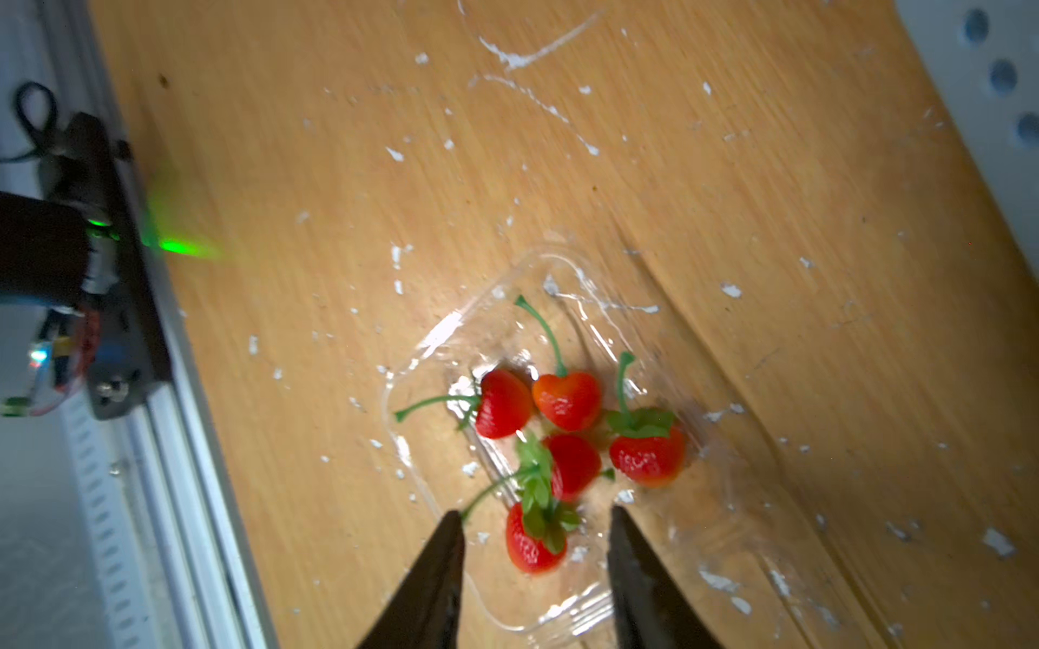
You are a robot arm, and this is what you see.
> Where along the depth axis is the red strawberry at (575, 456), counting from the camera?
The depth is 14.5 centimetres.
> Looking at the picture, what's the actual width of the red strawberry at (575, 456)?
My estimate is 2.0 centimetres.
